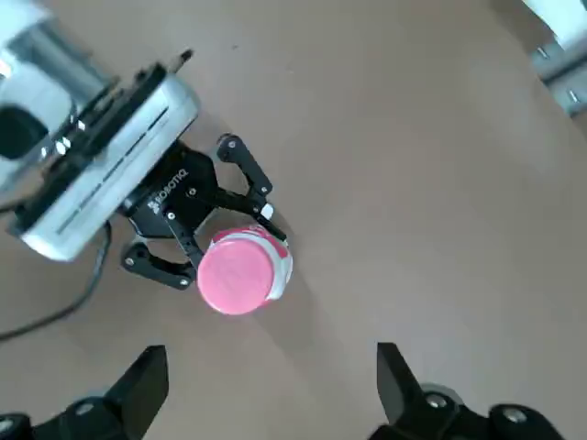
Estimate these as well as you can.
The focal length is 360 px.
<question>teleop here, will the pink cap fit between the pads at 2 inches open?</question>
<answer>Yes.</answer>
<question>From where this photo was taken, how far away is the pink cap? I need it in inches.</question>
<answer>7.3 inches.</answer>
